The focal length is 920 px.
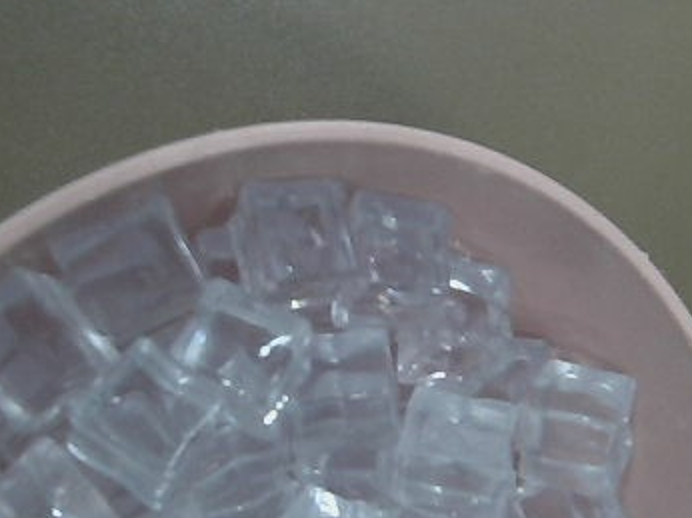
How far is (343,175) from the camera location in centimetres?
17.2

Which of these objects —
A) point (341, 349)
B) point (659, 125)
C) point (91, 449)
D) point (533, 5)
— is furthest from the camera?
point (659, 125)

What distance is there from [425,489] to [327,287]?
0.053 m

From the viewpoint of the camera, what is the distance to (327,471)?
0.194 m

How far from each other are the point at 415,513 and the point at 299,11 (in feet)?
0.454

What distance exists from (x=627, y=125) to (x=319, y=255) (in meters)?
0.168

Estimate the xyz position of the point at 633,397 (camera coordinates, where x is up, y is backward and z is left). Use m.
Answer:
(-0.031, -0.209, -0.065)

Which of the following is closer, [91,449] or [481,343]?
[91,449]

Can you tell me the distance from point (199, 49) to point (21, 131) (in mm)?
51

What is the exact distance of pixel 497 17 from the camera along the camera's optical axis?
286 millimetres

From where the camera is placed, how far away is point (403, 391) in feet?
0.652

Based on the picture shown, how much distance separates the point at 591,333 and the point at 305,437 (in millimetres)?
68

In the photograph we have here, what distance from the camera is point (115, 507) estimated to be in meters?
0.176

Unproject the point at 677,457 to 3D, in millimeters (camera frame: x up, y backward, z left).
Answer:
(-44, -207, -74)

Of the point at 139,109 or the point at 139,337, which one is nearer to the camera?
the point at 139,337

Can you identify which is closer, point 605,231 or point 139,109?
point 605,231

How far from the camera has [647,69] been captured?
31.4 cm

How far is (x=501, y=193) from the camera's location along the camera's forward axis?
0.588ft

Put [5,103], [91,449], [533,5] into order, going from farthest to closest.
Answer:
[533,5], [5,103], [91,449]

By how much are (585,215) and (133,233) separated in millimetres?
86

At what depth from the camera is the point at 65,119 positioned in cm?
22.9

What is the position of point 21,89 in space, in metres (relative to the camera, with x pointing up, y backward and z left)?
(0.041, -0.224, 0.078)

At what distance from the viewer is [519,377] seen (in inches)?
8.17
